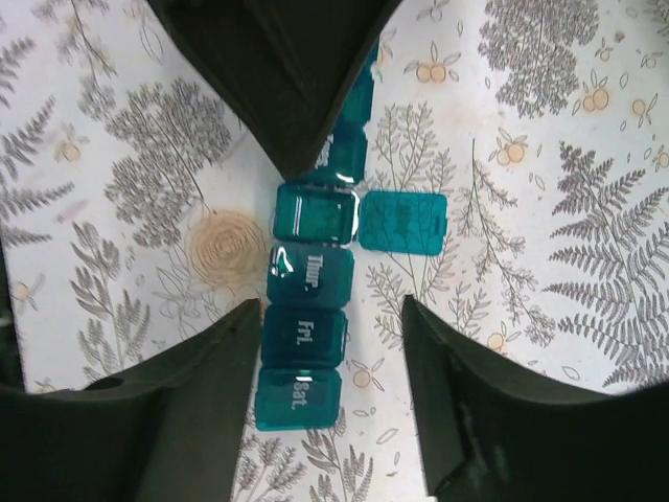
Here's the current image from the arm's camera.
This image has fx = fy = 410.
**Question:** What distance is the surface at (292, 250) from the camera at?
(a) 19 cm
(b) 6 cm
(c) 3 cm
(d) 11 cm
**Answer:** (a)

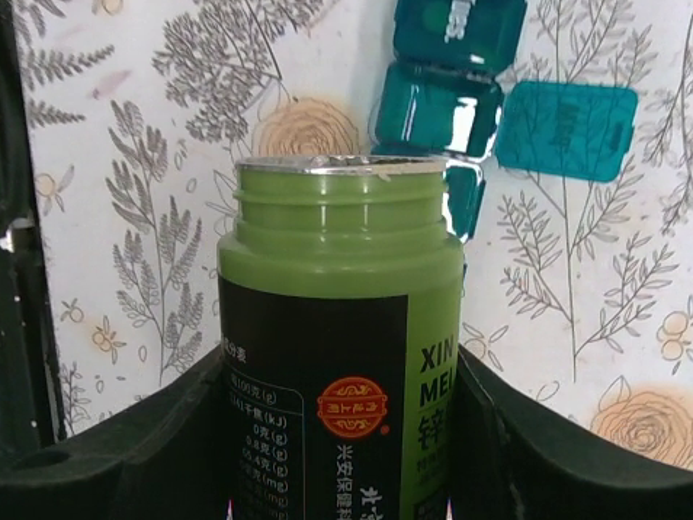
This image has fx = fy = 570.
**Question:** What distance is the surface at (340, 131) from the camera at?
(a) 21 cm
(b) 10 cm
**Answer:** (a)

